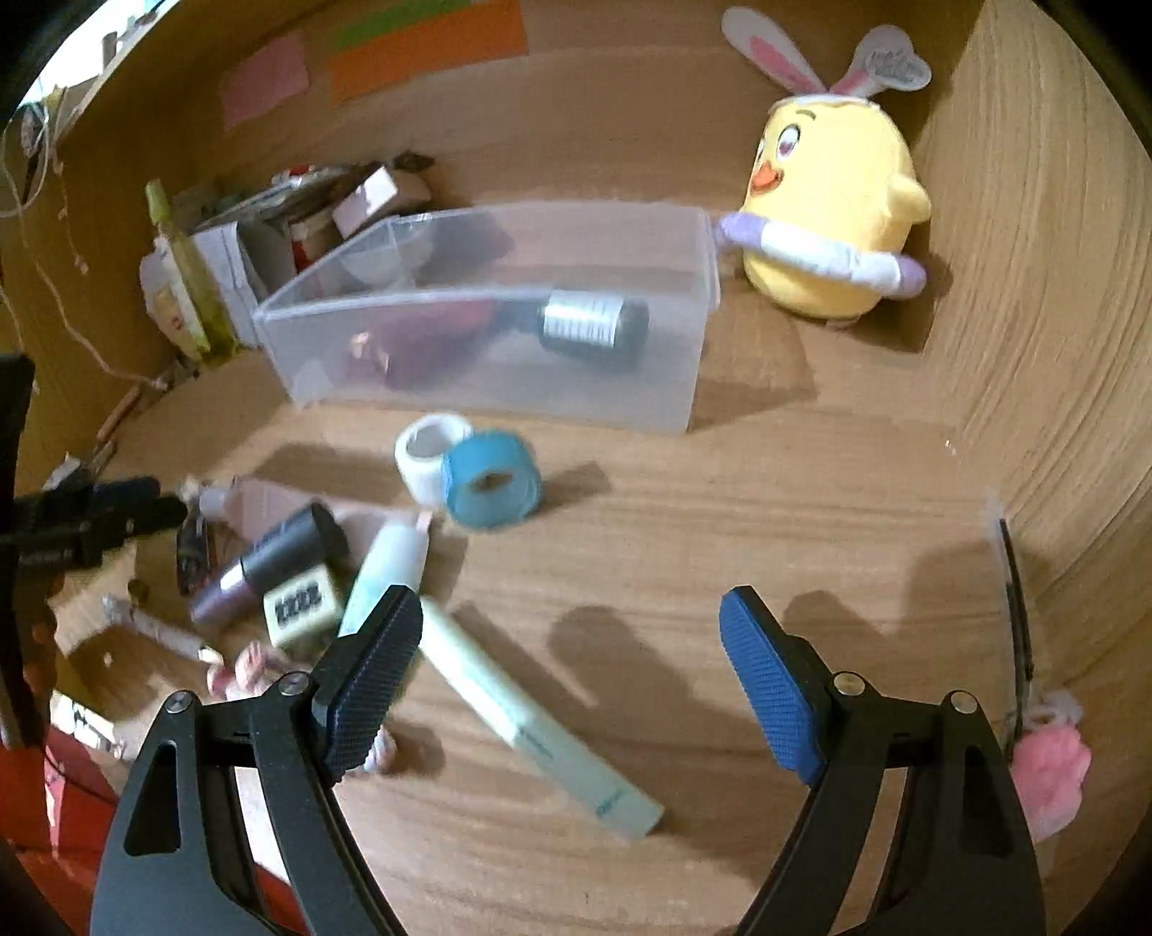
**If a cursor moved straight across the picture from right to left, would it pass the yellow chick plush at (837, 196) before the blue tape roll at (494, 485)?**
Yes

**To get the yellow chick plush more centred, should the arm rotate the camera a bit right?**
Yes

